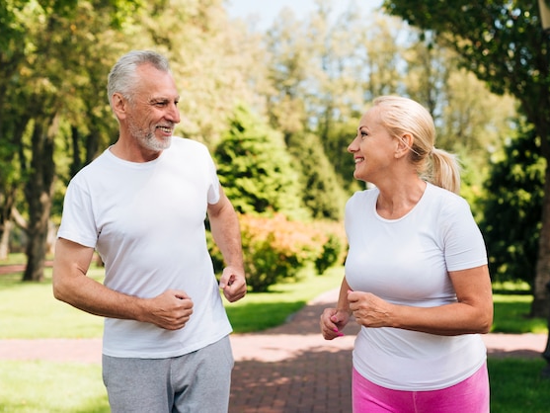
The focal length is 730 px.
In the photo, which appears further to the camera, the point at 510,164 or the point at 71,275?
the point at 510,164

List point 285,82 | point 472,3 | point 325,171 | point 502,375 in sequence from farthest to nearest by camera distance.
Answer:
point 285,82
point 325,171
point 472,3
point 502,375

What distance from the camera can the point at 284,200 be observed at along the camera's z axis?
25500 millimetres

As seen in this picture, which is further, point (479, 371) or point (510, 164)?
point (510, 164)

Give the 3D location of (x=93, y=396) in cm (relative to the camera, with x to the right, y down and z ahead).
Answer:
(-184, 193, 741)

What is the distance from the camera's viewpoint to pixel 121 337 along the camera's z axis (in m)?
2.97

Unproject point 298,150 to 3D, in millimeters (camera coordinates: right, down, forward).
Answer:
(1145, -2695, 35249)

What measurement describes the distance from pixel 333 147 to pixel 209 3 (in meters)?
23.7

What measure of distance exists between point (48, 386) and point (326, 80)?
41.1 metres

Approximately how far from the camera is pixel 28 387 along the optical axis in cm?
778

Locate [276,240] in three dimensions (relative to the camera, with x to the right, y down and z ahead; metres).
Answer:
(0.05, 0.93, 19.89)

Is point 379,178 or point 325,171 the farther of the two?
point 325,171

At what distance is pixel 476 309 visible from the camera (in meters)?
2.66

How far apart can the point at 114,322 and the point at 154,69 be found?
3.47 ft

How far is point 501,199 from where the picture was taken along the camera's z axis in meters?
19.3

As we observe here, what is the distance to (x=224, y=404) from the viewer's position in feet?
10.2

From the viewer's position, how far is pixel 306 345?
435 inches

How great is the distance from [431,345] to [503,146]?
17.7 meters

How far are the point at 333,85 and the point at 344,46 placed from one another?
8.70 ft

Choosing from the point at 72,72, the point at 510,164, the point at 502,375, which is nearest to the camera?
the point at 502,375

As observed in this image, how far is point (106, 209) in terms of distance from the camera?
2.92 m

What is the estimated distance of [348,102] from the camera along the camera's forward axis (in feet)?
158

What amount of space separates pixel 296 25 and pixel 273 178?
25.5 meters
